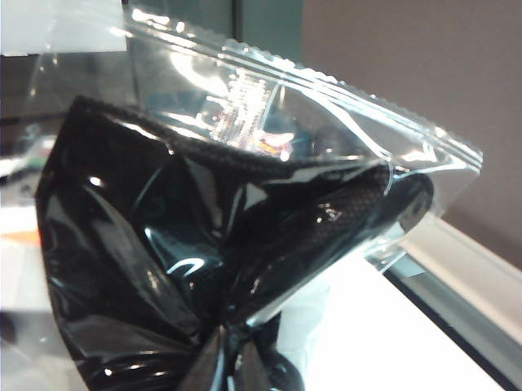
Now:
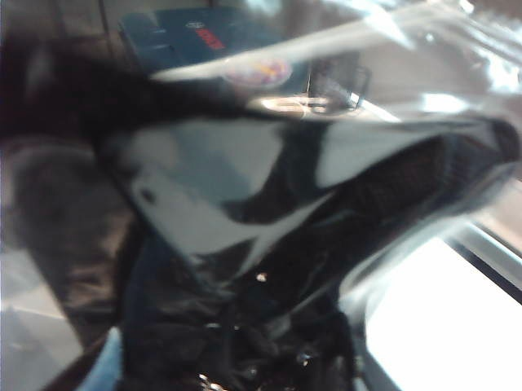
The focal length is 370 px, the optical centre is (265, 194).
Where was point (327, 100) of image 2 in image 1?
hidden
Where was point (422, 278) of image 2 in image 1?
[410, 359]
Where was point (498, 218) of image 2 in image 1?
[491, 299]
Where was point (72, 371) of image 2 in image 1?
on the gripper
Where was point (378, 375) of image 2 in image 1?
on the gripper
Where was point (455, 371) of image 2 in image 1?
out of view
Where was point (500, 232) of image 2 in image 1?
[492, 314]
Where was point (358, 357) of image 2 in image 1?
on the gripper
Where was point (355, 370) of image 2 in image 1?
on the gripper
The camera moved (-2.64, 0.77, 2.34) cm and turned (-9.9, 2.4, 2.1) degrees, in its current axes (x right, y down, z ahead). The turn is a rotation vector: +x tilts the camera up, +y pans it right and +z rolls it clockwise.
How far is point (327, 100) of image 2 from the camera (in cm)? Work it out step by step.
Match in image 1: hidden, so can't triangulate
Depth by eye ≈ 65.3 cm
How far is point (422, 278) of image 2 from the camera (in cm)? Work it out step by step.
Match in image 1: (410, 359)
Lens distortion: small
Without the rotation = (410, 359) rotated by (9.9, -2.4, -2.1) degrees = (389, 281)
Parallax in x = 389 − 422 = -33 px
Pixels from centre = 389 − 265 = 124 px
Depth = (focal length × move right − pixels from centre × move ahead) ÷ parallax = (370 × (-2.64) − 124 × 2.34) ÷ (-33) = (-976.8 − 290.16) ÷ (-33) = -1266.96 ÷ (-33) = 38.4 cm
